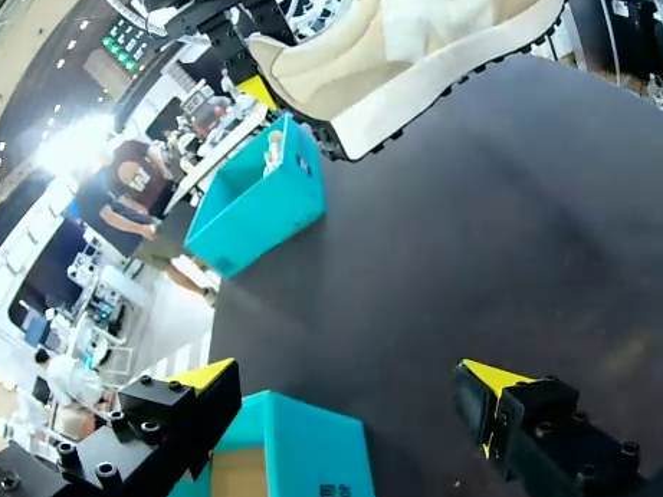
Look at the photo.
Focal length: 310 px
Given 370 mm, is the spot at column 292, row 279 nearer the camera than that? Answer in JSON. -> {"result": false}
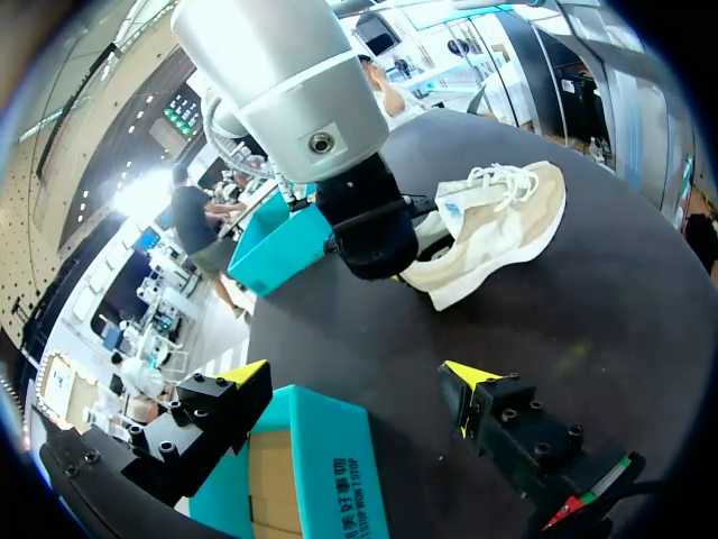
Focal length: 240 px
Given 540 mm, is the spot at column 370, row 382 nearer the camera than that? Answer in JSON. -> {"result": true}
